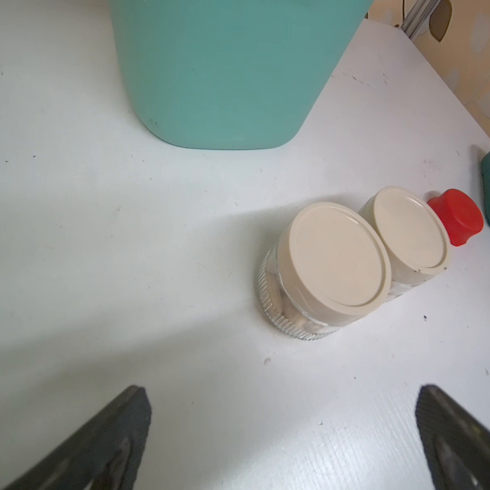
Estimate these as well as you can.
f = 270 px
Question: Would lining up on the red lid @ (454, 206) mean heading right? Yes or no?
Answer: yes

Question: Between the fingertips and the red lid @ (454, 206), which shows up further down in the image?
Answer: the fingertips

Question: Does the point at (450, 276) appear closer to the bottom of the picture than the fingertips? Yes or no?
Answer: no

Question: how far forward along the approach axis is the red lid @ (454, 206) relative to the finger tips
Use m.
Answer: 0.270 metres

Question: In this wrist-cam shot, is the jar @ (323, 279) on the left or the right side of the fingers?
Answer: right

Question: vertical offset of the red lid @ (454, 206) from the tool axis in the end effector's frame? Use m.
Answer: down: 0.029 metres

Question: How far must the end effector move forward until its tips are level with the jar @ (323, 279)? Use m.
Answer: 0.081 metres

